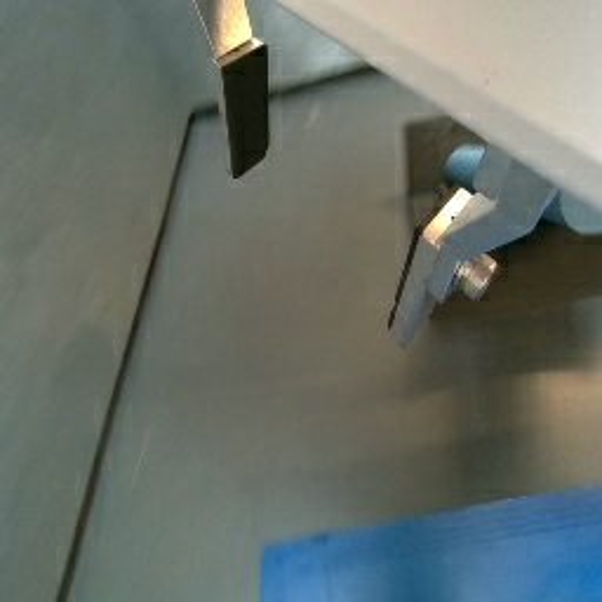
What distance separates point (x=483, y=201) from the camera? Answer in inches. Leave out the unit.
3.8
What distance separates point (x=281, y=523) from the camera? Answer in inches. Leave out the unit.
7.5
What distance separates point (x=241, y=45) from the camera? Answer in inches. Leave out the unit.
5.7
What distance separates point (x=241, y=447) from the camera? Answer in inches. Leave out the unit.
8.5
What distance separates point (x=52, y=78) from the camera? Answer in inches. Leave out the unit.
11.8
What distance separates point (x=179, y=74) from the camera? Answer in inches. Leave out the unit.
15.4
